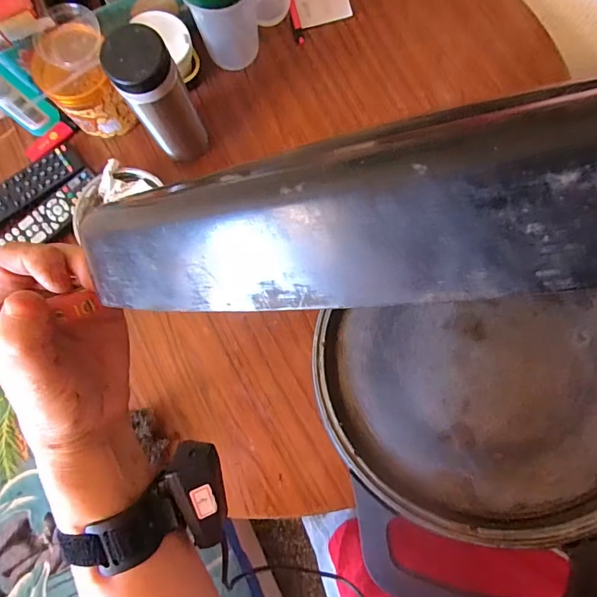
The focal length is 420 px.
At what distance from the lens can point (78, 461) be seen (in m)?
0.25

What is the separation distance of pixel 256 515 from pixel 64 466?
32.2cm

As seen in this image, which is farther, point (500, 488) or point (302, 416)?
point (302, 416)

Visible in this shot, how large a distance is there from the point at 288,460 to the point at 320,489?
0.05m

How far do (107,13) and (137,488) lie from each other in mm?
514

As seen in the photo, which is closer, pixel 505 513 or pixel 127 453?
pixel 127 453

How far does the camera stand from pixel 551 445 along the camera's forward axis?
1.320 feet

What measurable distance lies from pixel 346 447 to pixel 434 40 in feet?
1.81

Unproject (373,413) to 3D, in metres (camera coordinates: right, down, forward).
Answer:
(0.083, 0.127, 0.465)

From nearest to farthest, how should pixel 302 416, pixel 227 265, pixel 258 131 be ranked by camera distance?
pixel 227 265 < pixel 302 416 < pixel 258 131

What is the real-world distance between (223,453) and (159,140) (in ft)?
1.30

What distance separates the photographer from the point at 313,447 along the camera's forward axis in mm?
519

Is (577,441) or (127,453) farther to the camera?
(577,441)

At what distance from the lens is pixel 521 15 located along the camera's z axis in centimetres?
58.6

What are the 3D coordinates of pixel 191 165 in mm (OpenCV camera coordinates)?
(-145, -181, 570)

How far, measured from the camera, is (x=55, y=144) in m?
0.57

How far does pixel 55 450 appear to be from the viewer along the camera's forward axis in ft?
0.81

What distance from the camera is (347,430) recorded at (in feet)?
1.52

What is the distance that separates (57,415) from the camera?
0.751 feet

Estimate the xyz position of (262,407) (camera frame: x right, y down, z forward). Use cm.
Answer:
(-4.5, 13.7, 53.0)

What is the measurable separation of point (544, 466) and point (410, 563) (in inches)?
10.30

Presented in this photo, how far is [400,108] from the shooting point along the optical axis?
56.7cm

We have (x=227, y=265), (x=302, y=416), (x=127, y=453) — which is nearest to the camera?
(x=227, y=265)
